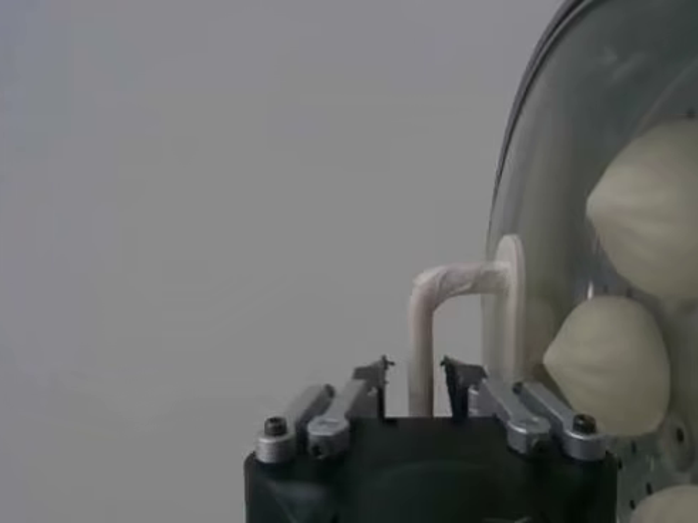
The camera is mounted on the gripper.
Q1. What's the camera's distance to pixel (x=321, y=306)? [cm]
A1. Around 53.5 centimetres.

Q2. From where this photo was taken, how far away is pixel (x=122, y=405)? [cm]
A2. 53.2 centimetres from the camera.

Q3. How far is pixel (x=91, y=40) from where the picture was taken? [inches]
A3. That's 23.3 inches.

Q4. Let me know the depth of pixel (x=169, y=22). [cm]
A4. I'd say 59.0 centimetres.

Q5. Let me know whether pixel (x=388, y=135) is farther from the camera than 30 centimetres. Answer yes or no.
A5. yes

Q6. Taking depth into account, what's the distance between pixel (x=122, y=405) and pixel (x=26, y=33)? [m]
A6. About 0.458 metres.

